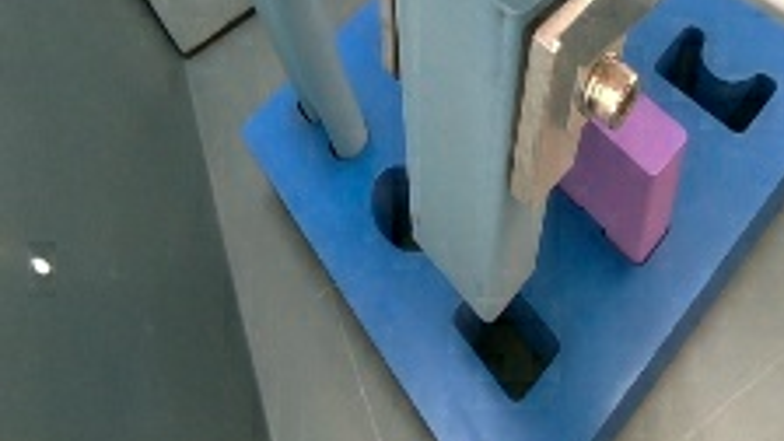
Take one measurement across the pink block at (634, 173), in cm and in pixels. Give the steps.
True span ≈ 5.4 cm
Opposite edges: (592, 216), (681, 127)
Span in the image = √((681 − 592)² + (216 − 127)²) = 126 px
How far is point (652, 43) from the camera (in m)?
0.288
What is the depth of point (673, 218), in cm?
24.6
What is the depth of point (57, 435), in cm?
20.0
